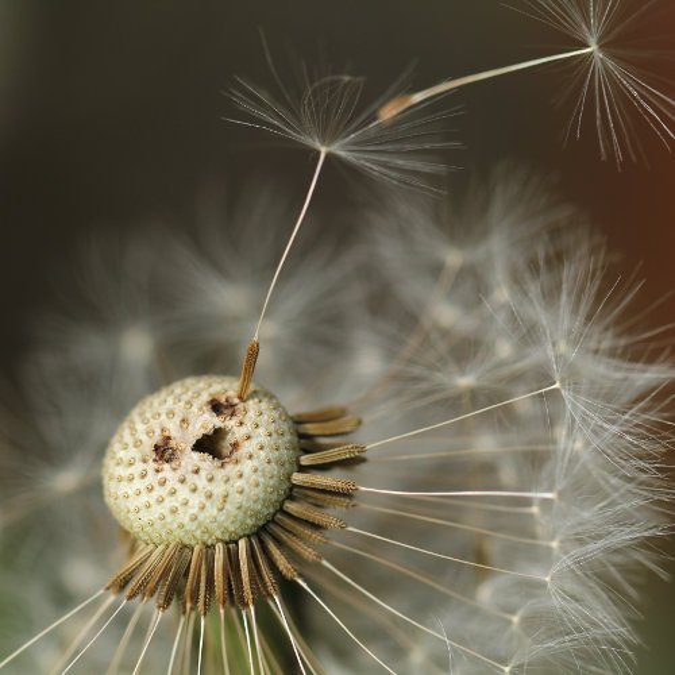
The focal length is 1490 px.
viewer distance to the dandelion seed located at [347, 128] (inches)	2.7
